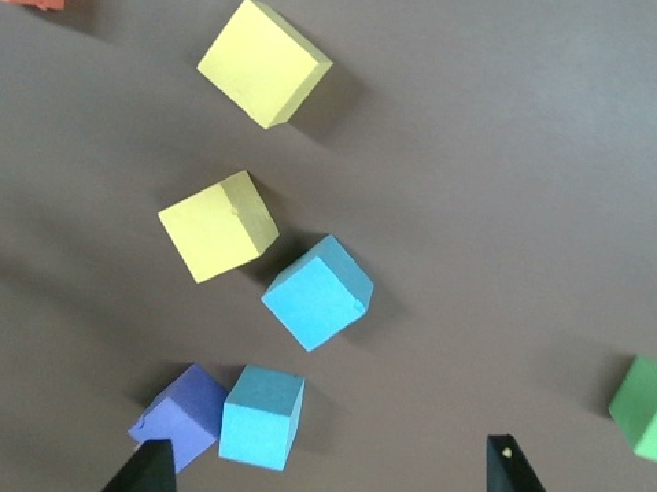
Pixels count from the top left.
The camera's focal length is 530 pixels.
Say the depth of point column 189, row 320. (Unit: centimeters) I'd estimate 50.4 cm.
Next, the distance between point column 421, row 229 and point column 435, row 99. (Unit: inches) It's about 4.1 in.
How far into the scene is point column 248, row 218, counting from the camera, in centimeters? It's 41.1 cm away.
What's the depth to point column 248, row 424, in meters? 0.453 m from the camera.
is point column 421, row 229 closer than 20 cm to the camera No
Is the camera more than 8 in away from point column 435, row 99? Yes
